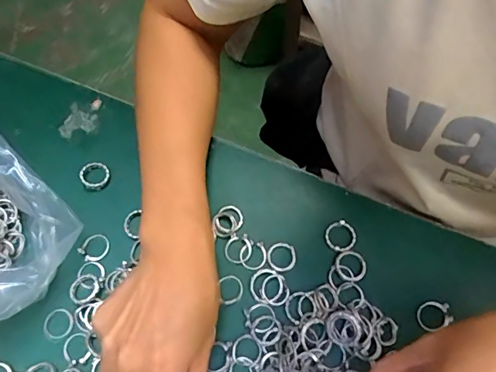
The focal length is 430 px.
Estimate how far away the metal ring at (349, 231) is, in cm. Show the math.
Edges: (341, 219), (341, 252)
Actual span: about 2.6 cm
Apparent span = 252 - 219 = 33 px
Depth = focal length * actual span / apparent span = 430 * 2.6 / 33 = 33.9 cm
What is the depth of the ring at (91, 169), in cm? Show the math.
Edges: (78, 176), (111, 176)
Actual span: about 2.8 cm
Apparent span = 111 - 78 = 33 px
Depth = focal length * actual span / apparent span = 430 * 2.8 / 33 = 36.5 cm
